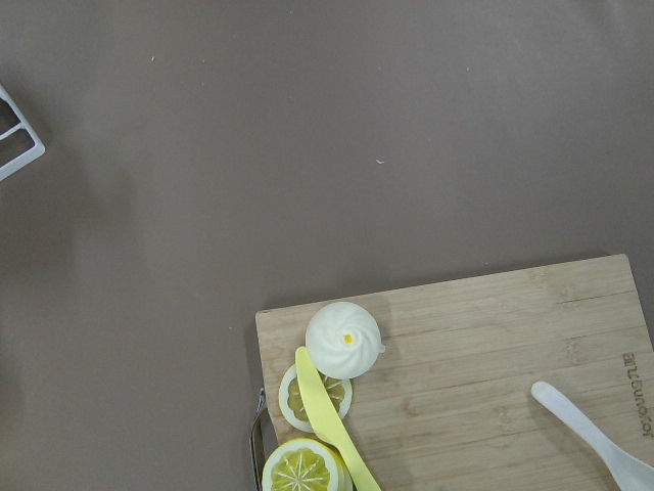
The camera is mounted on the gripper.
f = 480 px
How much further away from here is the spot at (x=544, y=43) than the spot at (x=386, y=366) in cm? Answer in a sentence. Depth difference is 8.1 cm.
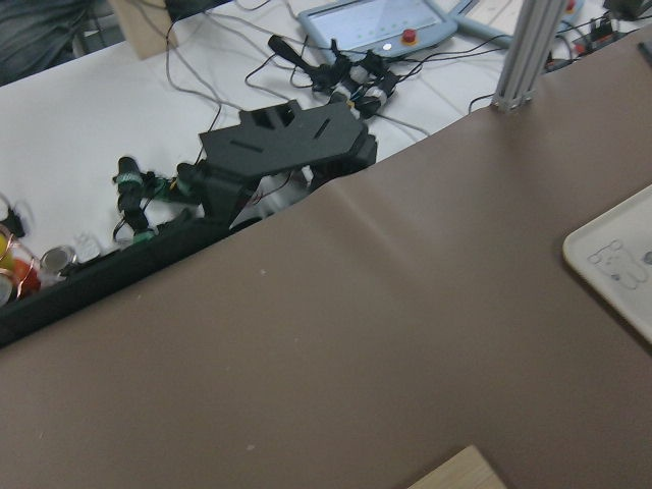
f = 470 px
How much further away from here is the spot at (x=184, y=90) than the spot at (x=294, y=252) in cm? Answer in a sentence. Depth difference is 31.3 cm.
